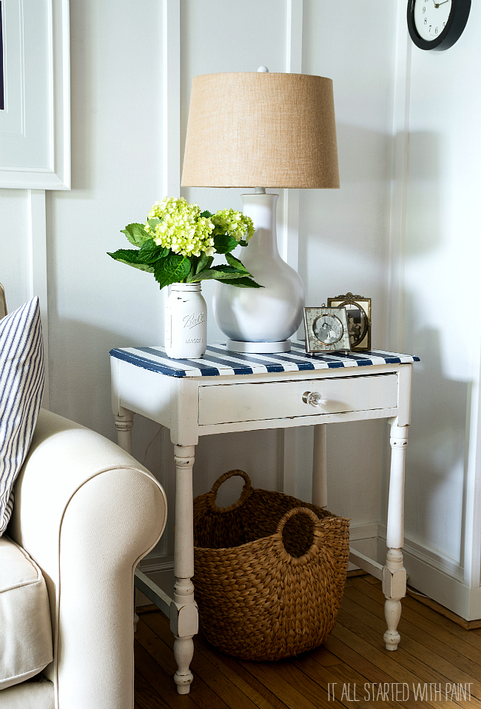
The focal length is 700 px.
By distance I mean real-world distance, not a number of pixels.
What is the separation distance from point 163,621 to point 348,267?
1148 mm

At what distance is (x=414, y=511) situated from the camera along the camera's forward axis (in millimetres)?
2111

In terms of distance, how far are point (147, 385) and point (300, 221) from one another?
2.50 feet

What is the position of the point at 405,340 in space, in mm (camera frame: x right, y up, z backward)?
(506, 44, -2148)

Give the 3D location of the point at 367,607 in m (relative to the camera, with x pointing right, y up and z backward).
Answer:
(0.36, -0.71, -1.97)

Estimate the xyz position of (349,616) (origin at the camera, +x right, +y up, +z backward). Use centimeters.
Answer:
(30, -72, -192)

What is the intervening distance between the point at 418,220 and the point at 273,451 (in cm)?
81

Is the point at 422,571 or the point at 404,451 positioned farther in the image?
the point at 422,571

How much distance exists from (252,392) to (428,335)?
755mm

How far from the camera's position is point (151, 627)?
6.02ft

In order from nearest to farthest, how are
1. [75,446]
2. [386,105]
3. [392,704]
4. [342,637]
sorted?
[75,446] → [392,704] → [342,637] → [386,105]

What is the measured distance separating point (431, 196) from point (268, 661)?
1.32 meters

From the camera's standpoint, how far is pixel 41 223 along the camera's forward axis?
5.67 ft

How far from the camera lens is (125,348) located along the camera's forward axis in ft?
5.77

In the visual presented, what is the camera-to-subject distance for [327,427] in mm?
2168

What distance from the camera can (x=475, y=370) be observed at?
1.86m

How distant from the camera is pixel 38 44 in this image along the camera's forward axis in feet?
5.49

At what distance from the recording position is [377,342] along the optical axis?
222 centimetres

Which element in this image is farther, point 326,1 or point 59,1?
point 326,1

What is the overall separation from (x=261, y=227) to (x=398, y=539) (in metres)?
0.84

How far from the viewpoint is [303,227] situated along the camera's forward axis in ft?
6.75

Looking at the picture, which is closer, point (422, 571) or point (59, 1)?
point (59, 1)

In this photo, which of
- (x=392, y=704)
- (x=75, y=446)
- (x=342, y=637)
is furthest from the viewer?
(x=342, y=637)
